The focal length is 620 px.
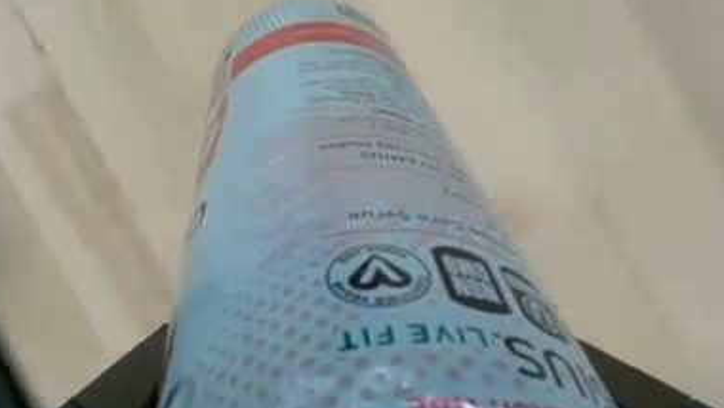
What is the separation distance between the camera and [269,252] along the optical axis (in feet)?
0.260

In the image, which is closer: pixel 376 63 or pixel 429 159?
pixel 429 159

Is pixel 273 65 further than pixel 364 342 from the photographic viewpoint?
Yes

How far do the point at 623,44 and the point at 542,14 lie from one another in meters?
0.036

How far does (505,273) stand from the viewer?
7.8cm

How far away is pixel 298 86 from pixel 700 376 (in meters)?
0.240

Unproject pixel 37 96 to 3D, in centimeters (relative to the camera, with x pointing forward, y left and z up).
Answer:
(29.4, 15.8, 5.3)

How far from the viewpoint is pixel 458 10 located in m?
0.281

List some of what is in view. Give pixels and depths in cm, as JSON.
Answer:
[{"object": "can", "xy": [362, 309], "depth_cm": 6.7}]

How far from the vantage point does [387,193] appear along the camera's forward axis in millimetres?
86

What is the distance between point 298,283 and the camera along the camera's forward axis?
2.85 inches

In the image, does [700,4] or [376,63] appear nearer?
[376,63]

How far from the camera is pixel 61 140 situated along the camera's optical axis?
293mm

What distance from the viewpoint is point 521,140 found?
0.279 metres

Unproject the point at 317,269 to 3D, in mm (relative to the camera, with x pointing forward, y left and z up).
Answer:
(73, 5, -8)

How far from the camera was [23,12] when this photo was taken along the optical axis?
0.295m

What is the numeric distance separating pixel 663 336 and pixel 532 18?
0.148 meters

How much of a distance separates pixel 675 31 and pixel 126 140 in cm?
24.6
